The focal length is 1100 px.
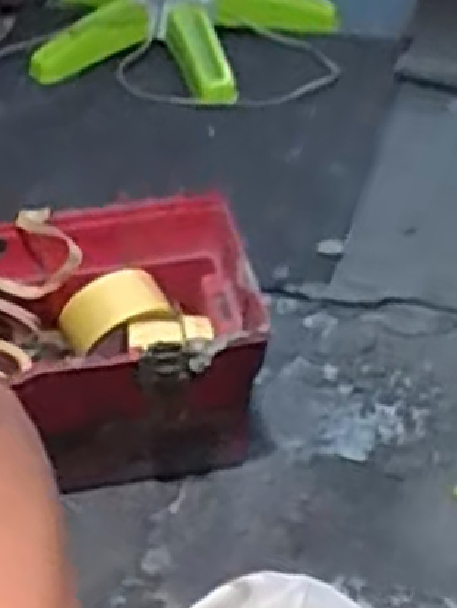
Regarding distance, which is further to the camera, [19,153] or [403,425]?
[19,153]

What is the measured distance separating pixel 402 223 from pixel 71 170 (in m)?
0.465

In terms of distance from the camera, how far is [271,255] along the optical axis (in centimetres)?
130.2

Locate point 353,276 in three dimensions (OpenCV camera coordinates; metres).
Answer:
(0.139, -0.031, 1.256)

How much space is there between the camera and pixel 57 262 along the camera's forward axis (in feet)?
3.397

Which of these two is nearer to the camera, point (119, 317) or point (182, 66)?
point (119, 317)

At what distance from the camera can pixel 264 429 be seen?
1.073 metres

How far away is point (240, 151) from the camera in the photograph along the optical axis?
59.15 inches

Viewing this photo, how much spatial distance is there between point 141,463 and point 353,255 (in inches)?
16.46

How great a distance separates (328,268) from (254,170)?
240 mm

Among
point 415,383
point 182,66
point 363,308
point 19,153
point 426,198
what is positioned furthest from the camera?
point 182,66

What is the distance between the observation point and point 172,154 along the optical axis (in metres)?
1.506

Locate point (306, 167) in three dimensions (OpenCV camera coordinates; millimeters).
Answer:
(103, -182, 1484)

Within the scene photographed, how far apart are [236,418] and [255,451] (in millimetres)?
41

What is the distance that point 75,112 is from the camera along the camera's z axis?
153.1 cm

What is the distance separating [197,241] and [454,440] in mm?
300

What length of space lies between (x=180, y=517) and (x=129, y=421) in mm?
109

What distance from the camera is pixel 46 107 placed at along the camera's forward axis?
154.0 cm

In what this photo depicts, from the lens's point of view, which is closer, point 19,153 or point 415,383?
point 415,383

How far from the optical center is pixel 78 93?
153.4 cm

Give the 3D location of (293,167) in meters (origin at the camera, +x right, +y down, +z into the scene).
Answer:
(0.084, -0.179, 1.464)

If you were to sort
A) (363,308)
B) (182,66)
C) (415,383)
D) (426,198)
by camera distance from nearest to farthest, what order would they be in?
1. (415,383)
2. (363,308)
3. (426,198)
4. (182,66)

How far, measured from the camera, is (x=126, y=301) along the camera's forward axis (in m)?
1.029
